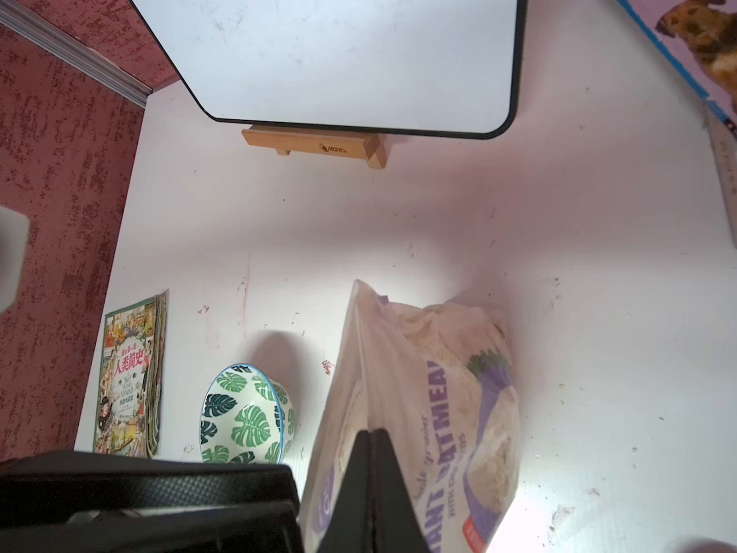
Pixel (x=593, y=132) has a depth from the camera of 26 centimetres.
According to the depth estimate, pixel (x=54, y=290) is 59 centimetres from the camera.
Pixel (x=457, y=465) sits 12 centimetres from the camera.
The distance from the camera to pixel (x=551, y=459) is 24 centimetres.
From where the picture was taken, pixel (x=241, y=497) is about 10 centimetres away.
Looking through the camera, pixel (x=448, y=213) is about 31 centimetres away.
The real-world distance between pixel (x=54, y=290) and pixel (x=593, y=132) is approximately 87 centimetres.
